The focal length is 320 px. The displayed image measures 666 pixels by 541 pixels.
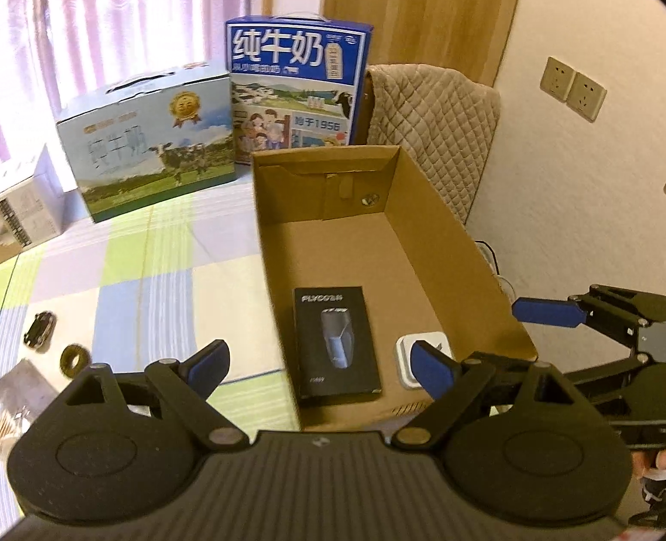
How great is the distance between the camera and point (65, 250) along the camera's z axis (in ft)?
1.290

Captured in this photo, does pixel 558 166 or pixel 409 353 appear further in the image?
pixel 558 166

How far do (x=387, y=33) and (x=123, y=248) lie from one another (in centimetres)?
61.9

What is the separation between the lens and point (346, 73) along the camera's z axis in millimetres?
412

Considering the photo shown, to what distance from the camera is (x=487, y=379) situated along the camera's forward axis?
0.276 ft

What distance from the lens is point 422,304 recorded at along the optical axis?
0.417 meters

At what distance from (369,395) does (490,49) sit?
0.814 meters

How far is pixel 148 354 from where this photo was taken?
0.324m

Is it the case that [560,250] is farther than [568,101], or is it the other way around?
[560,250]

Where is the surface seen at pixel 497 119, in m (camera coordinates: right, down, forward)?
(0.444, -0.401, 0.707)

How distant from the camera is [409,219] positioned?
44.6 cm

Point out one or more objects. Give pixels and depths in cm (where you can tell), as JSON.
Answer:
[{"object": "open cardboard box", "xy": [420, 234], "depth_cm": 42.4}, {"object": "small dark toy car", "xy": [40, 331]}, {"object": "tabletop", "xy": [166, 260], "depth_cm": 41.4}, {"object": "black shaver box", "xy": [336, 341], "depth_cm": 32.0}, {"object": "brownish ring", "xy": [74, 359]}]

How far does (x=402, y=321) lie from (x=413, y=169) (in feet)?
0.663

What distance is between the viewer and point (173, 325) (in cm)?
35.4

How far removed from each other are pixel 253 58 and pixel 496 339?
508 mm

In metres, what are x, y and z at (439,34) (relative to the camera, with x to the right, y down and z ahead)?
(0.238, -0.510, 0.531)

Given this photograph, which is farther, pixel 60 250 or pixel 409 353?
pixel 60 250

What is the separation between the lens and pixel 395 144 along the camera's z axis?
2.125 feet
